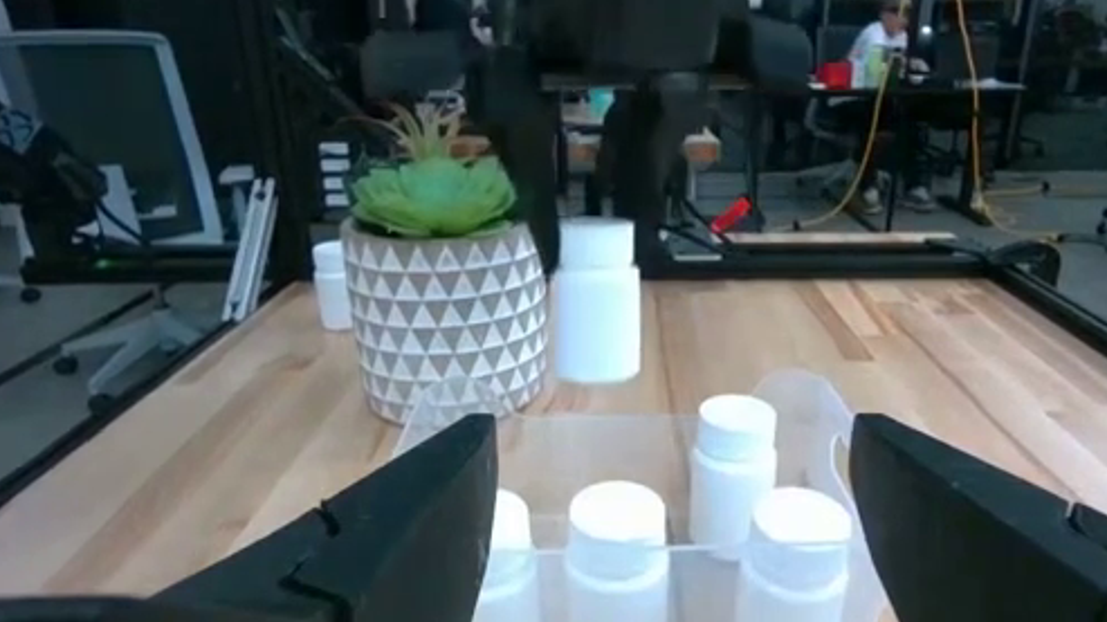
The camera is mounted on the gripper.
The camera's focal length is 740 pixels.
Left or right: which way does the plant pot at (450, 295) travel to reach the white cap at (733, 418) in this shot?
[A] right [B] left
[A] right

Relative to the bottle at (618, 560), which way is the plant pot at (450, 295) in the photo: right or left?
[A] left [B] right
[A] left

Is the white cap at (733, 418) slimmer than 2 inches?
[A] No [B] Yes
[B] Yes

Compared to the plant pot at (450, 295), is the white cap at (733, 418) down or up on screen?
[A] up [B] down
[B] down

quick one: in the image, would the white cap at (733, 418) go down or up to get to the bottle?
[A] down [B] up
[A] down

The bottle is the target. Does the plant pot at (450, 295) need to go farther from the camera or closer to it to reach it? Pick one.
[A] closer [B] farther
[A] closer

